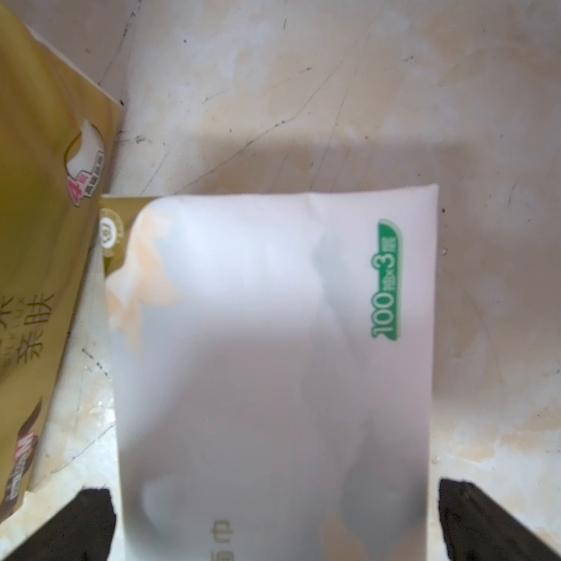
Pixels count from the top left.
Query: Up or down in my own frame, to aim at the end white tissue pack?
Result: Up
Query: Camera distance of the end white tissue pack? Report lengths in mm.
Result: About 89 mm
